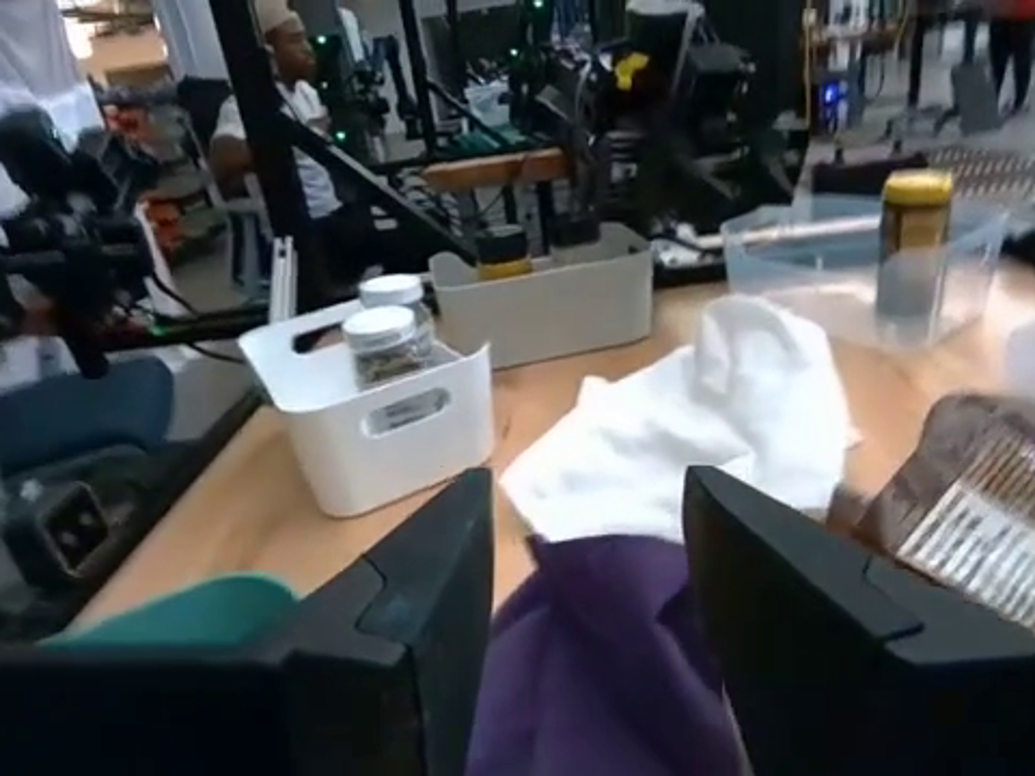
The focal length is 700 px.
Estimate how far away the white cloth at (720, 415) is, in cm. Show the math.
True span ≈ 19.4 cm
Endpoints: (510, 466), (841, 386)
Span in pixels = sqrt((841 - 510)^2 + (466 - 386)^2) = 341 px
Depth = focal length * true span / span in pixels = 700 * 19.4 / 341 = 39.8 cm
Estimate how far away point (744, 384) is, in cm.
43.5
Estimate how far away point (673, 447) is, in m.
0.41
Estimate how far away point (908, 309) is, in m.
0.54
